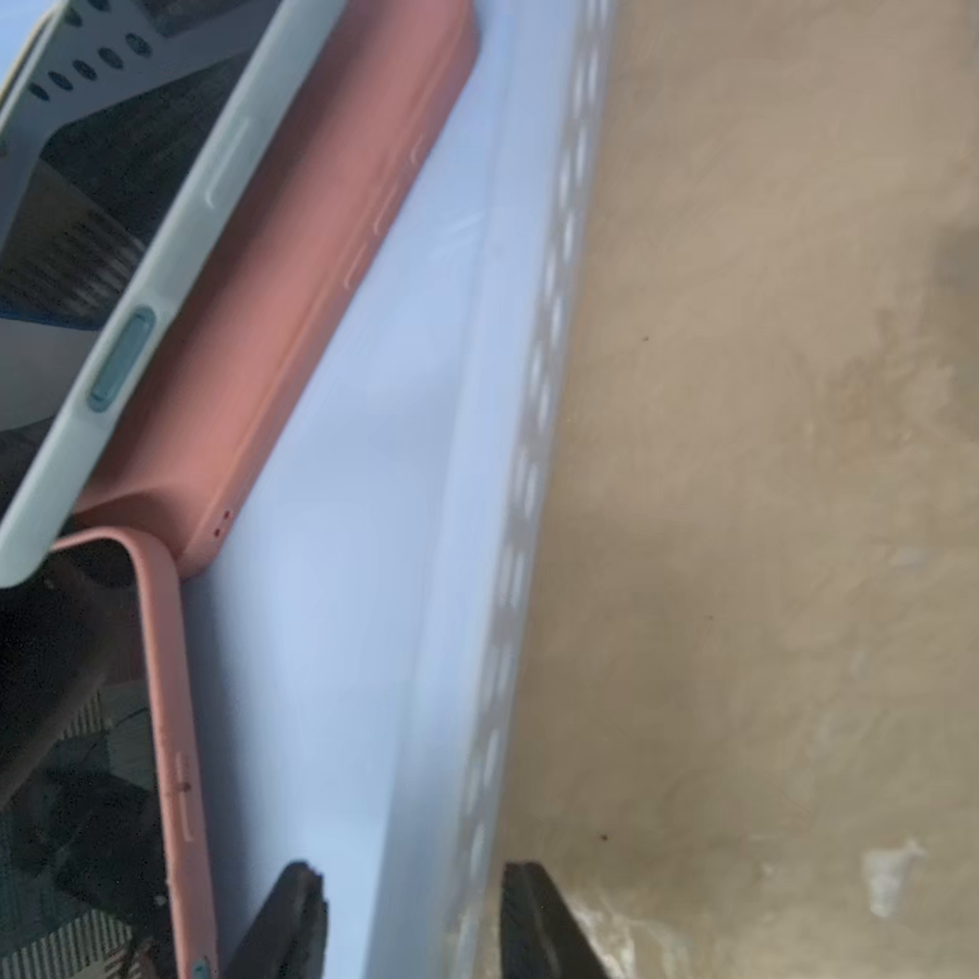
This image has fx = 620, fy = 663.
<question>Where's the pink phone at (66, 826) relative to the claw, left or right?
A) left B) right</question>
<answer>A</answer>
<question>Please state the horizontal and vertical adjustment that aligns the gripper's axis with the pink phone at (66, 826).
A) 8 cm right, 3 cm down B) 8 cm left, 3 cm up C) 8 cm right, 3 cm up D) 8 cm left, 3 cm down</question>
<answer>D</answer>
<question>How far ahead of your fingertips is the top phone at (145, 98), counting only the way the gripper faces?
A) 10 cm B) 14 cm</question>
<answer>A</answer>
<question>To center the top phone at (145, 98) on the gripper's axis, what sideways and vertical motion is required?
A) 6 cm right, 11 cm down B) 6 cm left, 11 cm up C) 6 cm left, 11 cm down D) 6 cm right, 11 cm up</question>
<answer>B</answer>
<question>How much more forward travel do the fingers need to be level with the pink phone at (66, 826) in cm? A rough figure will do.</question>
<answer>4 cm</answer>
